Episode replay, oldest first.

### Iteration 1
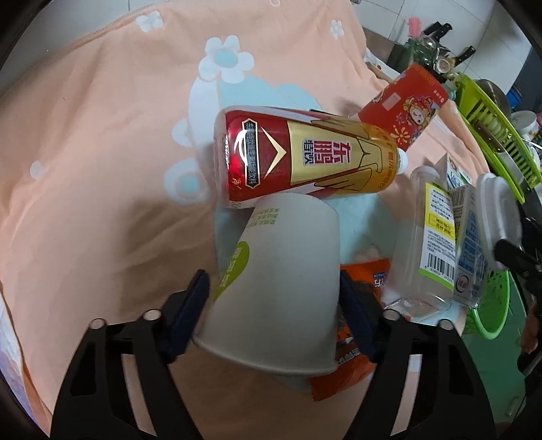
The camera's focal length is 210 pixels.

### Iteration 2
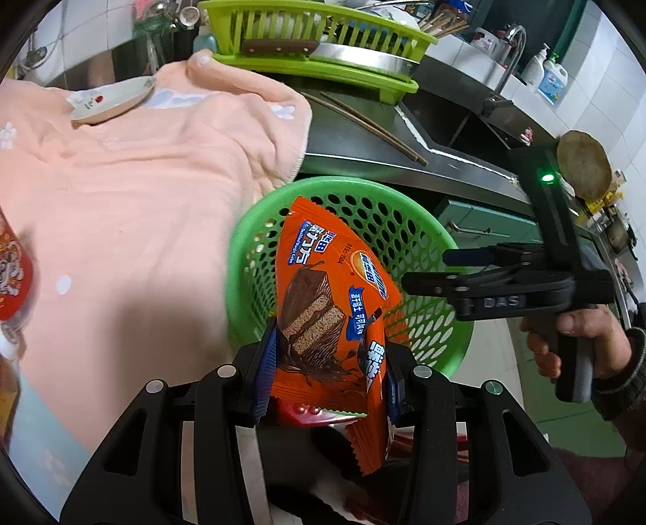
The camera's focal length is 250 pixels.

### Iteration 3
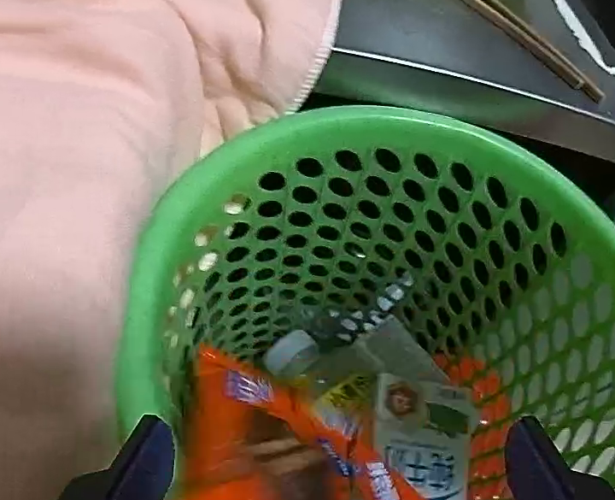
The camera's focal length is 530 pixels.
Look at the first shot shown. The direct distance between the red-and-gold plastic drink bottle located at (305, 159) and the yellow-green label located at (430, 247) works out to 10.2 cm.
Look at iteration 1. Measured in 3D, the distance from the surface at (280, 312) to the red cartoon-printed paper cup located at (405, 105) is 22.2 cm.
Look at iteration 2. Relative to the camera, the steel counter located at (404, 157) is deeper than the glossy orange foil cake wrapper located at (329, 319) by 21.7 cm.
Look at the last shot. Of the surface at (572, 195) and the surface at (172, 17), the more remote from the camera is the surface at (572, 195).
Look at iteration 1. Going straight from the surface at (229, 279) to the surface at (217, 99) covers 24.0 cm.
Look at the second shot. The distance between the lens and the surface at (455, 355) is 21.1 cm.
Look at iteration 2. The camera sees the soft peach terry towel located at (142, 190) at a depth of 18.5 cm.
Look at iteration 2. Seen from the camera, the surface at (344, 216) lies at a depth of 34.5 cm.
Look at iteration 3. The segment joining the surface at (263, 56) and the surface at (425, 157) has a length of 11.2 cm.
